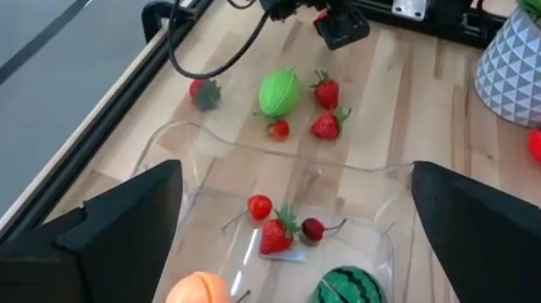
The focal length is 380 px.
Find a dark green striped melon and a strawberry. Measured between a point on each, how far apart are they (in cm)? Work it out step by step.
Dark green striped melon: at (348, 293), depth ≈ 29.4 cm
Strawberry: at (327, 125), depth ≈ 44.3 cm
Gap in the image plane ≈ 12.7 cm
Depth gap = 44.3 - 29.4 = 14.9 cm
Total distance = √(gap in the image plane² + depth gap²) = √(12.7² + 14.9²) = 19.6 cm
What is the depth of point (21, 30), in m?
1.808
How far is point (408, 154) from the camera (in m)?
0.451
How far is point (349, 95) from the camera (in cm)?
50.6
